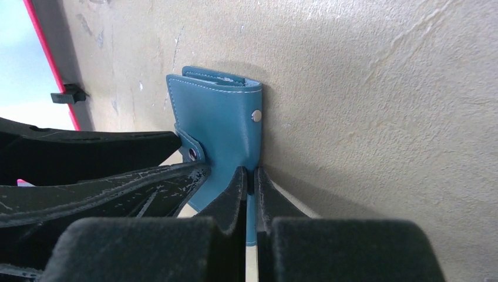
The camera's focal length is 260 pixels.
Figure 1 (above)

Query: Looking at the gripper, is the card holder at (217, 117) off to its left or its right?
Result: Left
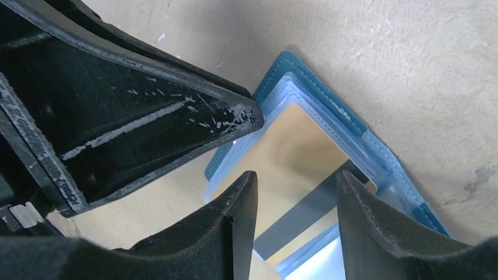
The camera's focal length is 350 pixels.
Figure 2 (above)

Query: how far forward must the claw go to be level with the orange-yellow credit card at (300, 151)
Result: Around 17 mm
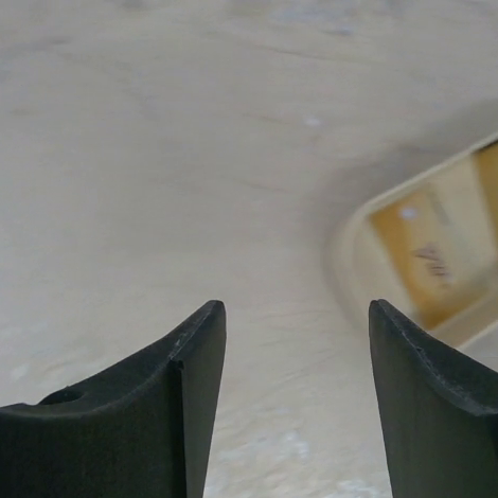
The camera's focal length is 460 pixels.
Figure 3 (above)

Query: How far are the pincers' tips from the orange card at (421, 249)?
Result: Around 182 mm
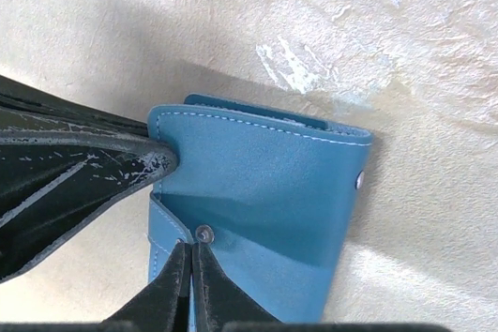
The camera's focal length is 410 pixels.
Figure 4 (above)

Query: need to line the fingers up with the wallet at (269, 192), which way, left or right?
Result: Right
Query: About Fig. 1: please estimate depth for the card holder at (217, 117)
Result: Around 146 mm
